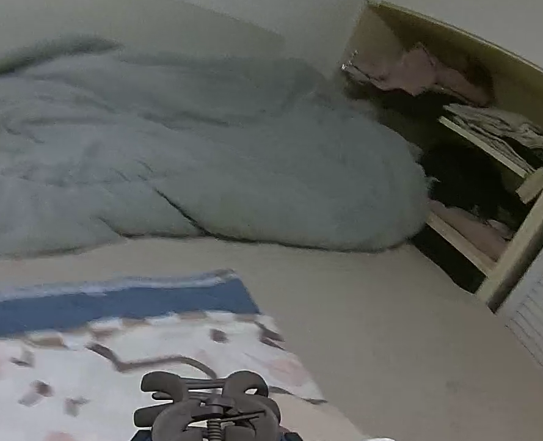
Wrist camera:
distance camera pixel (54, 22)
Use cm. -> 91.7 centimeters
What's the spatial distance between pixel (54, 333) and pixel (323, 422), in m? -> 0.337 meters
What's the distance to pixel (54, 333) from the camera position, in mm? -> 475 millimeters
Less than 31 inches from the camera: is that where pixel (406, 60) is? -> no
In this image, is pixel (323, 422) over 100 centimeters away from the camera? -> no
